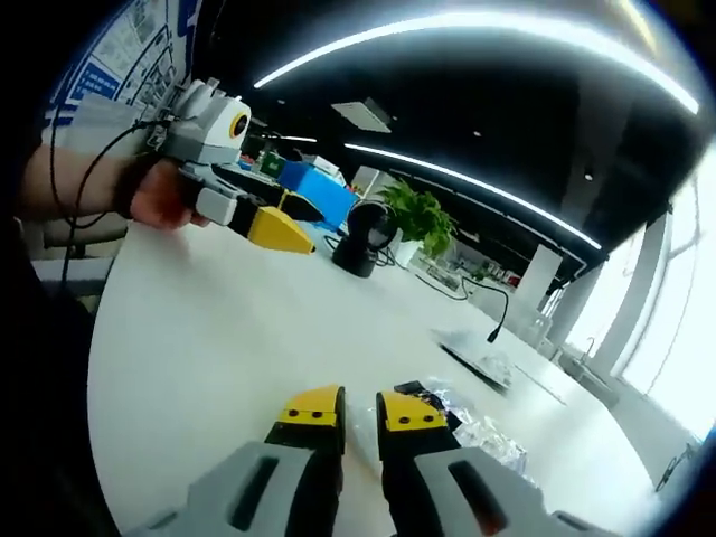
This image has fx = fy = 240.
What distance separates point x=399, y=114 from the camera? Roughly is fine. Somewhere near 3.2 metres.
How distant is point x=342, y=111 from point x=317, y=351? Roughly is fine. Somewhere around 4.7 metres.
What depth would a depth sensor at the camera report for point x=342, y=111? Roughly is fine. 3.7 metres.
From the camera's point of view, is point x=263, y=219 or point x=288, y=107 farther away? I'd go with point x=288, y=107.
